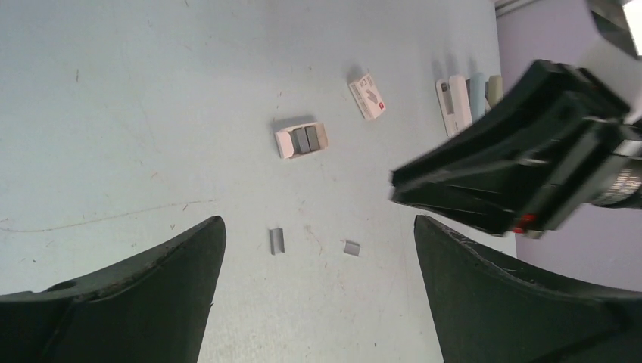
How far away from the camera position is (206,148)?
30.0 centimetres

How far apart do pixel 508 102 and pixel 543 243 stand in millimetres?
718

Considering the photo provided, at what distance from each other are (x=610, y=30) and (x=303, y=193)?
0.918 feet

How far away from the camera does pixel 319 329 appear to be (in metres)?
0.37

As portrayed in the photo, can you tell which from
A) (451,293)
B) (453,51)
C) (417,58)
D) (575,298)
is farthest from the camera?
(453,51)

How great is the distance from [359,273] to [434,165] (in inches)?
9.40

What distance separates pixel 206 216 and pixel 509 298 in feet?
0.88

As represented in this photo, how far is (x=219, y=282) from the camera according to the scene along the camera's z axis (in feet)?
0.99

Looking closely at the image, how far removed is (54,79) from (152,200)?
110 millimetres

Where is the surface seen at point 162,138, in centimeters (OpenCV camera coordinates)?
(-13.7, -3.7, 27.6)

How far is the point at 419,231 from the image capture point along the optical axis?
0.14m

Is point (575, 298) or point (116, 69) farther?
point (116, 69)

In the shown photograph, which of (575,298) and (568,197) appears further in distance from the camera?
(568,197)

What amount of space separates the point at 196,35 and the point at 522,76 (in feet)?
0.89

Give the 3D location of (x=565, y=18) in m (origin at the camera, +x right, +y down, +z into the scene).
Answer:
(0.525, -0.355, 0.696)

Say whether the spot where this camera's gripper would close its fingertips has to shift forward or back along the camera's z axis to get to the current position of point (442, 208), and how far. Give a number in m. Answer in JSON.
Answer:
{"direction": "forward", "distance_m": 0.076}

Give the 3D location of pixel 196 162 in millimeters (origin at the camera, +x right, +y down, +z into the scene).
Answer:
(-114, -18, 293)

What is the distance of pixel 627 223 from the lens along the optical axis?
0.65 m

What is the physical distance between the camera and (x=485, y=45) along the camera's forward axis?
70.8 centimetres

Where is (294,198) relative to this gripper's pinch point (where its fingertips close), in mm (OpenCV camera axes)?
(-30, 0, 212)

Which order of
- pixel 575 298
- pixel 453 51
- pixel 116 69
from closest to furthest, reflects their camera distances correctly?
pixel 575 298 < pixel 116 69 < pixel 453 51

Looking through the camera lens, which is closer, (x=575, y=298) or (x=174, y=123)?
(x=575, y=298)

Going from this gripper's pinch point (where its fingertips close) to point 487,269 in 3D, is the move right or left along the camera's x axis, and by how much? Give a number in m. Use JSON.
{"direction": "right", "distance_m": 0.044}

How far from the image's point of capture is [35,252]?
22.1cm

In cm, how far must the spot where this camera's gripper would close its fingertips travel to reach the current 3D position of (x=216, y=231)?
4.5

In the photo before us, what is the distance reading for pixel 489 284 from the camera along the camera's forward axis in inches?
3.25

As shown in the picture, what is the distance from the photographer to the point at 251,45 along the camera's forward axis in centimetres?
33.6
